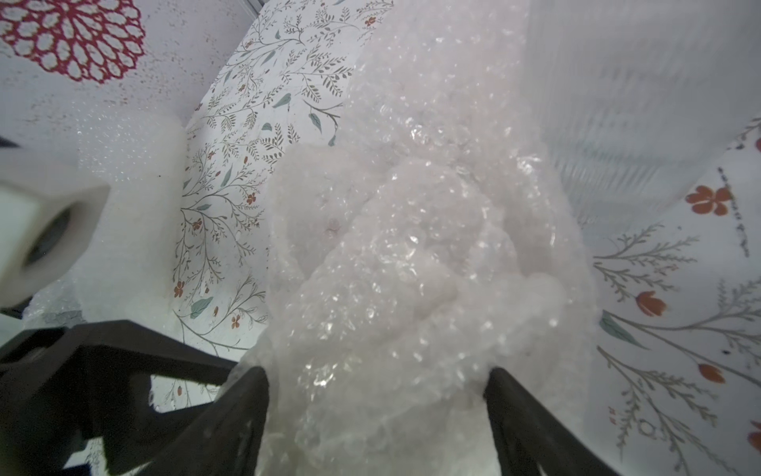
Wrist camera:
### Sighting down the gripper, is the bubble wrap at (412, 246) within 1 inch of that line? Return a boolean.
False

### Teleop check — nudging the hand 2 inches forward, would it still be short of the bubble wrap at (412, 246)? Return a boolean.
False

